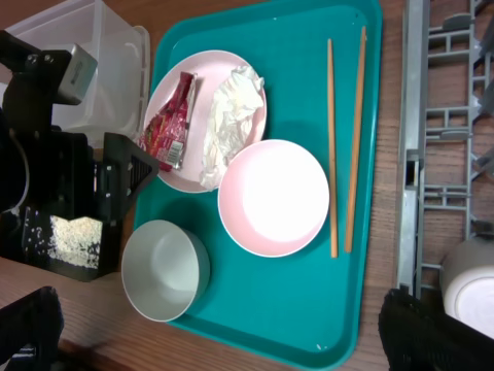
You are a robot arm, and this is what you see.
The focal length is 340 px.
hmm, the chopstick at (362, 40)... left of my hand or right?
right
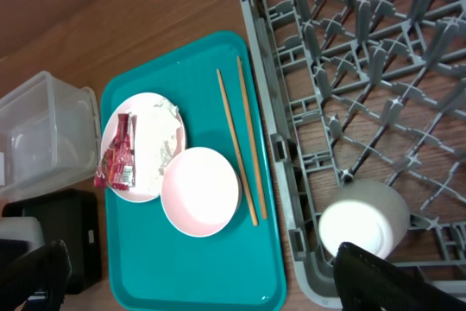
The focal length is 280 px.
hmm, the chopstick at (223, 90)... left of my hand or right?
right
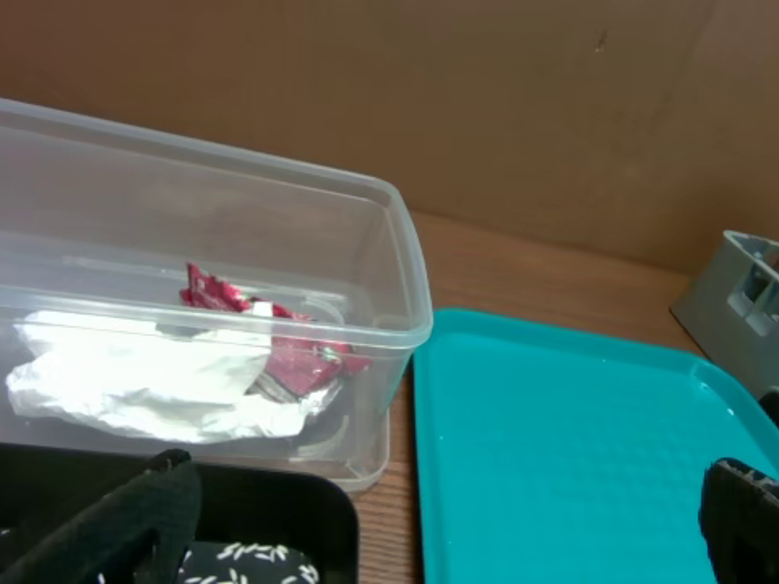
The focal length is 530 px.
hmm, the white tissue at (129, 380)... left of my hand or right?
left
